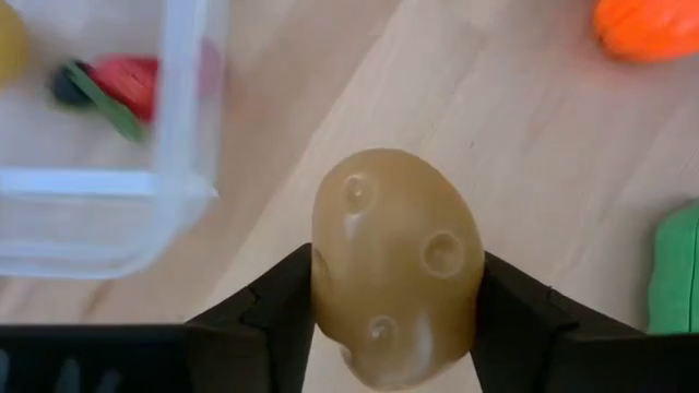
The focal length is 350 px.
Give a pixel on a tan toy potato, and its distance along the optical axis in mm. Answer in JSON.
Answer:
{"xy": [395, 268], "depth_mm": 75}

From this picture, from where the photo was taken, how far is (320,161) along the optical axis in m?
0.176

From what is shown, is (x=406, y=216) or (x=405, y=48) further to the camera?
(x=405, y=48)

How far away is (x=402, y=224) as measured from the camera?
0.076 m

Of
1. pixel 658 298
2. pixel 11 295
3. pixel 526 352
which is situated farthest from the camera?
pixel 11 295

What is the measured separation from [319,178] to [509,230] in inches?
3.75

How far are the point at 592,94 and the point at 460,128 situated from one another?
0.216ft

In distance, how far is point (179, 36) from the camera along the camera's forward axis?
112 millimetres

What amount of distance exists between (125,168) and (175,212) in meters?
0.094

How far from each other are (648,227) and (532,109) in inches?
3.05

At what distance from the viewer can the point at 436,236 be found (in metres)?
0.077

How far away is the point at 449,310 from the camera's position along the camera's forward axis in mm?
78

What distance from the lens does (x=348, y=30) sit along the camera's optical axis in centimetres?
17.9

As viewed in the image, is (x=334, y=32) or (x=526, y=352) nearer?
(x=526, y=352)

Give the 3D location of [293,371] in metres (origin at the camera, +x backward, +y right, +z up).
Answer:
(-0.076, -0.013, -0.037)

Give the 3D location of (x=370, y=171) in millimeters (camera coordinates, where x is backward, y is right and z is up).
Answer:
(-81, 4, 6)

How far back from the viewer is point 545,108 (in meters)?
0.171

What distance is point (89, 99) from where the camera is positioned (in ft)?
0.534
